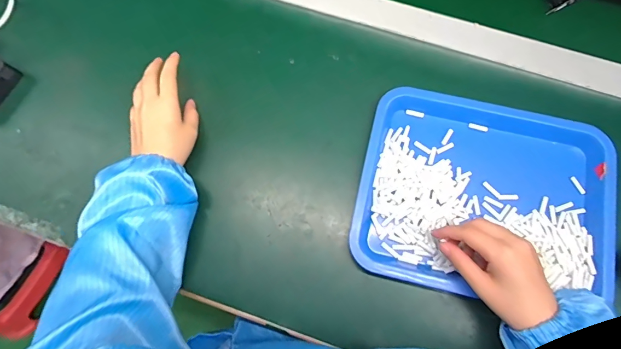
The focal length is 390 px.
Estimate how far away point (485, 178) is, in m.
0.443
